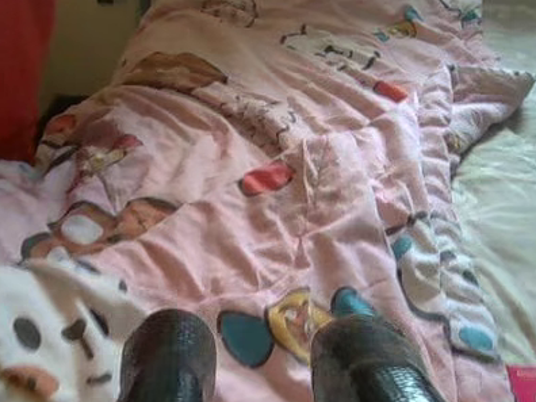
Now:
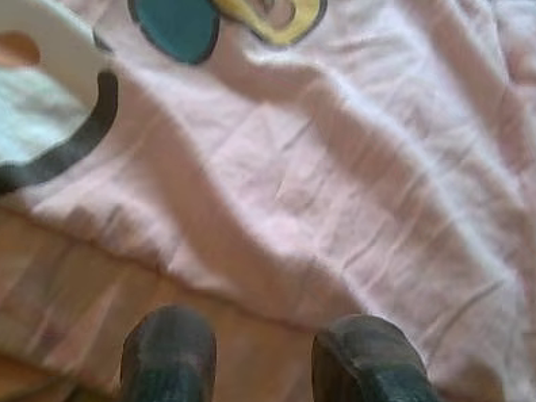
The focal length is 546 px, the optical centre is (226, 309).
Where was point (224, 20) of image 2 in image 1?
[277, 346]
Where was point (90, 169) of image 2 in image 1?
out of view
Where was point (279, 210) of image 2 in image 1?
out of view
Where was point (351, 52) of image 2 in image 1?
hidden
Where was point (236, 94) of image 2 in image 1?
[277, 396]
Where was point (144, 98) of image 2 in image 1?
out of view
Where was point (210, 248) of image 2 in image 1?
out of view
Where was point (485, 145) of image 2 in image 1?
out of view
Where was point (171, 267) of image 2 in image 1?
out of view
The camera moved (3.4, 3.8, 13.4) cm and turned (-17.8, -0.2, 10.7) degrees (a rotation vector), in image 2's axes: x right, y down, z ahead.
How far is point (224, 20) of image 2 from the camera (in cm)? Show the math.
In image 1: (277, 346)
Lens distortion: small
With the camera's turn undone = (277, 346) rotated by (17.8, 0.2, -10.7) degrees = (270, 164)
Disparity in y = 164 - 20 = 144 px
Pixels from centre = 164 - 309 = -145 px
Depth = (focal length · move down - pixels from centre · move ahead) / disparity = (546 · 3.8 - (-145) · 13.4) / 144 = (2074.8 - (-1943)) / 144 = 4017.8 / 144 = 27.9 cm
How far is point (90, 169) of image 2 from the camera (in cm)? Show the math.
In image 1: out of view, so can't triangulate
Depth by eye ≈ 21.2 cm
